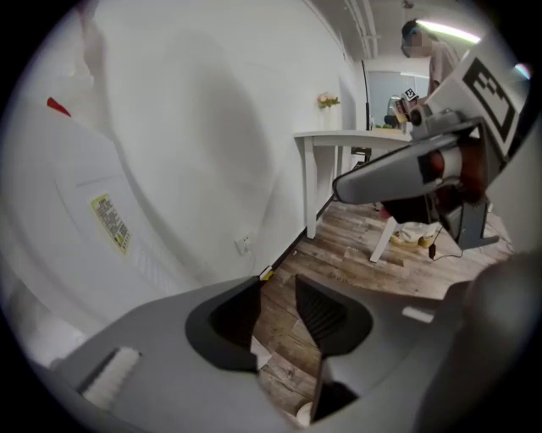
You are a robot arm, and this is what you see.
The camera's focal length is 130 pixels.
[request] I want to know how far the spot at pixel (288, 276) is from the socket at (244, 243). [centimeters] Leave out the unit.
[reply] 40.1
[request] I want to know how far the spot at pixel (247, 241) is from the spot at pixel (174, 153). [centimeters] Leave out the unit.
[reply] 40.5
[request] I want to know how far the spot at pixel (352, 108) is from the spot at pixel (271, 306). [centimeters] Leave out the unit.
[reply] 278.8
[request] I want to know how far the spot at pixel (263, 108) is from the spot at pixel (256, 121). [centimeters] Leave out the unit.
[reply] 7.3
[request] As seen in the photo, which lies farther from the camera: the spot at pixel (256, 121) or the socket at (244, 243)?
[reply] socket at (244, 243)
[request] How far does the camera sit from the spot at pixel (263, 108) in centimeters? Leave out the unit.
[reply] 41.0
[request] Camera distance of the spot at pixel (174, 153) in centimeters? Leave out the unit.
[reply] 25.5
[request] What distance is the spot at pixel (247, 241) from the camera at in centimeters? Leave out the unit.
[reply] 52.4
